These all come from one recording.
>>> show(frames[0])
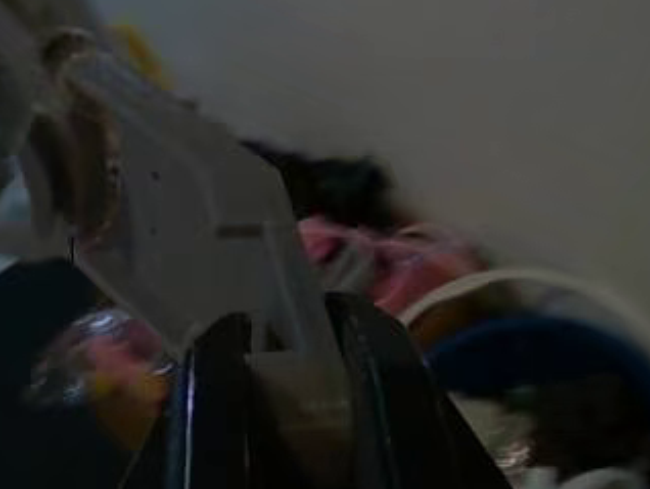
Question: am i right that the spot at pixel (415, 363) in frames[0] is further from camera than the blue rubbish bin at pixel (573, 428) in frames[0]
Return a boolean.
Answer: False

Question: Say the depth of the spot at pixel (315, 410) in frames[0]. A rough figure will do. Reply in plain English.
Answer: I'd say 9 cm.

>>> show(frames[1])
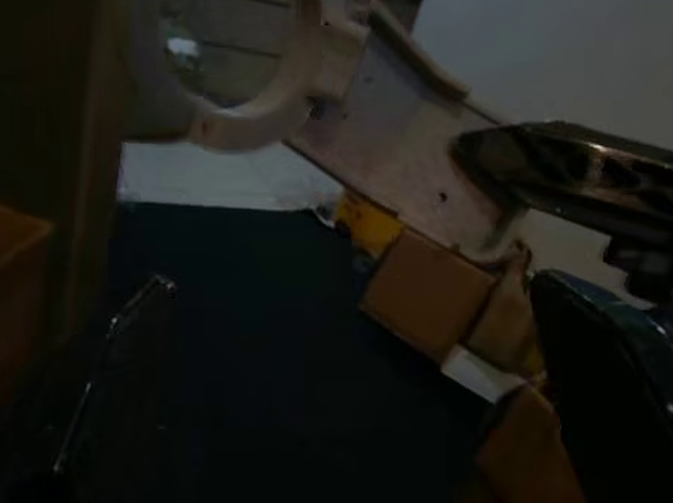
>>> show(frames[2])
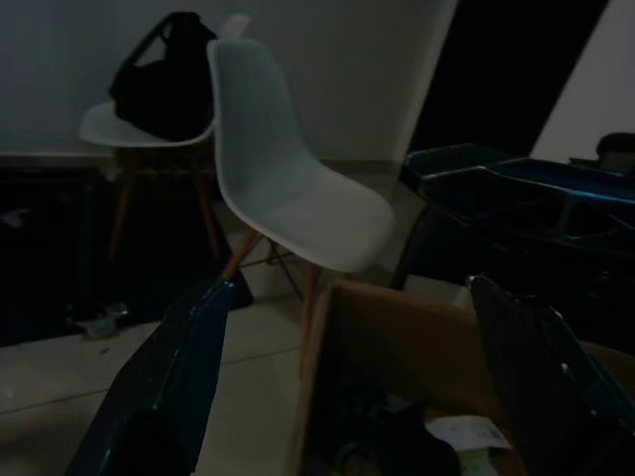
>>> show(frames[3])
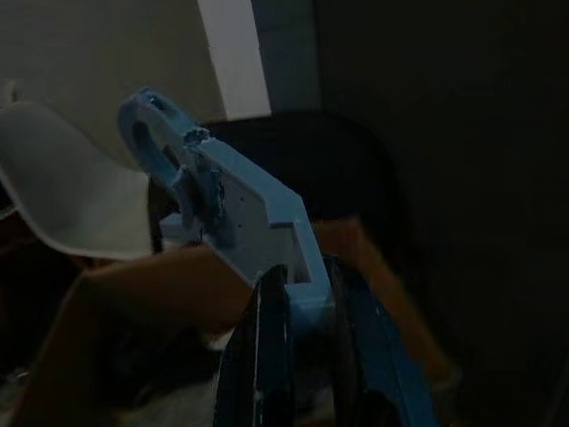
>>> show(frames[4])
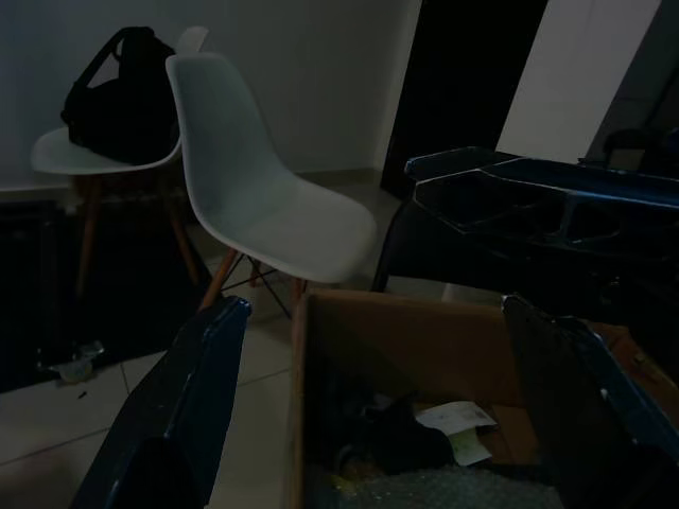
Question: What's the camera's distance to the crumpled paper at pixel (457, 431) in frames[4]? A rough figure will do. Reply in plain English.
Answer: Close to 59 cm.

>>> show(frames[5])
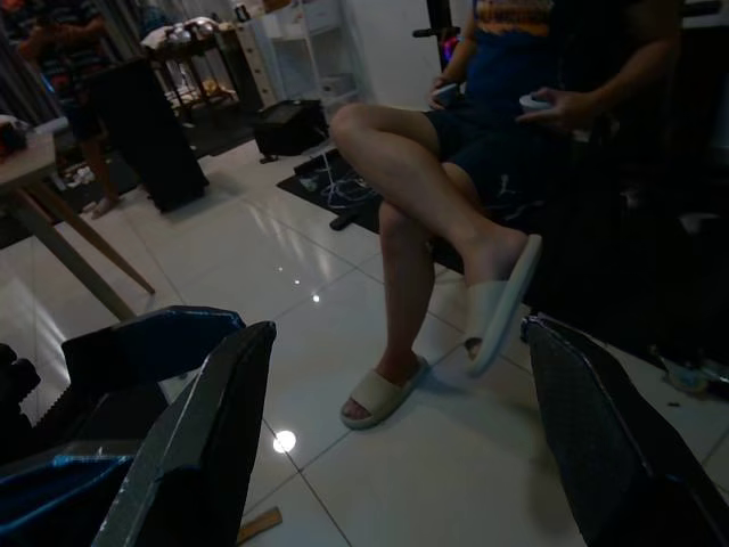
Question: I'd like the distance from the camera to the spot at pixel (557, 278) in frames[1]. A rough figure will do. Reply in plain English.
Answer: The depth is 10 cm.

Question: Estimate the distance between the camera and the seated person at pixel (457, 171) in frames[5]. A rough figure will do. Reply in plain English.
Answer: Roughly 89 cm from the viewpoint.

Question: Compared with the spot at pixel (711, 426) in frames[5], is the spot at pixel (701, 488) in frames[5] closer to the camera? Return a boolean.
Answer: True

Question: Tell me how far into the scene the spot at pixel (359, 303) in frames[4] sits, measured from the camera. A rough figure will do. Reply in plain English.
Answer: 57 cm.

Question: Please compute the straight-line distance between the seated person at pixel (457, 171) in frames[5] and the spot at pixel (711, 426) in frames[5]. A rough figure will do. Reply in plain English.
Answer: They're about 67 cm apart.

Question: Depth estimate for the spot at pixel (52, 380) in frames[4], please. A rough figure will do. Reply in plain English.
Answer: I'd say 100 cm.

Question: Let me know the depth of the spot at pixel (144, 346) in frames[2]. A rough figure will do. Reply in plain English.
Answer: It's about 8 cm away.

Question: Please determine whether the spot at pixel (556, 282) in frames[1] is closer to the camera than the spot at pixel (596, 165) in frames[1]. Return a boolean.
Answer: True

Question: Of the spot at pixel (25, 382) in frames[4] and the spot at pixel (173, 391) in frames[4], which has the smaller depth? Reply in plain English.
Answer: The spot at pixel (173, 391) in frames[4] sits closer.

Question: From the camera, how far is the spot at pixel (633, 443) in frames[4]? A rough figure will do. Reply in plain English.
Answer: 6 cm, roughly.

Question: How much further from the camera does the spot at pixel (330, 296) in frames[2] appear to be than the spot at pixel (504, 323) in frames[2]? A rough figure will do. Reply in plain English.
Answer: Looks like 41 cm.

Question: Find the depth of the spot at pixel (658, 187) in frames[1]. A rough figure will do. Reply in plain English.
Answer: About 16 cm from the camera.

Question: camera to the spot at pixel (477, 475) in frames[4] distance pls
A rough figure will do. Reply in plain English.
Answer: Approximately 46 cm.

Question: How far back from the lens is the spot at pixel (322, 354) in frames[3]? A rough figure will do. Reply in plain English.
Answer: It's roughly 9 cm from the lens.

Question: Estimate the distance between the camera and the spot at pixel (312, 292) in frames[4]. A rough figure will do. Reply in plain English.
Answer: I'd estimate 56 cm.

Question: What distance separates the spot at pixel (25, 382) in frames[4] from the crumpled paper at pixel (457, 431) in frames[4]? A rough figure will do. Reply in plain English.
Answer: Just about 98 cm.

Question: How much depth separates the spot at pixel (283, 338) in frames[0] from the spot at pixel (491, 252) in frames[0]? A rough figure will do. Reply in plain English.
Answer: Around 92 cm deeper.

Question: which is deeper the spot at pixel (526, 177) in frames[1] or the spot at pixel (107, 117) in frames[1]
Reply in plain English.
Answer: Farther: the spot at pixel (107, 117) in frames[1]

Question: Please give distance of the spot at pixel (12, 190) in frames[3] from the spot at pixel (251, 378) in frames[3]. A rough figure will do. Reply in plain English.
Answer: That's roughly 115 cm.

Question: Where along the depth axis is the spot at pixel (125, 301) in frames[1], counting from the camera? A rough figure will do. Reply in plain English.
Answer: Close to 9 cm.

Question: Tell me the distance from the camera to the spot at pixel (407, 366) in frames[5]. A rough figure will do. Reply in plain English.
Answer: I'd estimate 112 cm.

